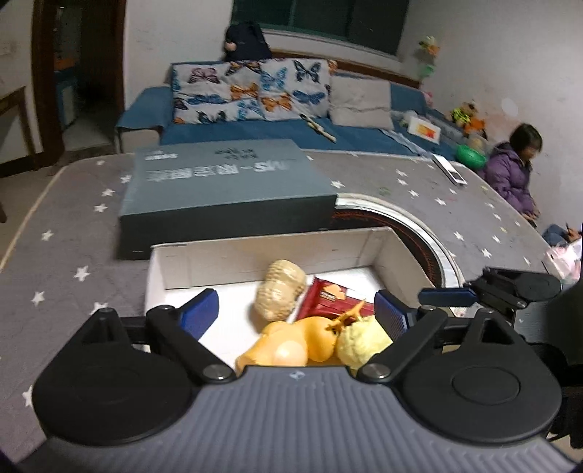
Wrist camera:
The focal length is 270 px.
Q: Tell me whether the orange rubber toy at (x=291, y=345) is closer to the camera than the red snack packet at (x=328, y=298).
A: Yes.
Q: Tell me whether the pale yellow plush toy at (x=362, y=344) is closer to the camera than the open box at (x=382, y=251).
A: Yes.
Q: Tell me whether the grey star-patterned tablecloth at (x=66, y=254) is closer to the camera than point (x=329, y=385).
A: No.
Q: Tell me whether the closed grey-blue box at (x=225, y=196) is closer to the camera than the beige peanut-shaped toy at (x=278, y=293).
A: No.
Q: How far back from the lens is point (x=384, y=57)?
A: 2500 mm.
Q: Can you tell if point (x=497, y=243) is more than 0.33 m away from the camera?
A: Yes.
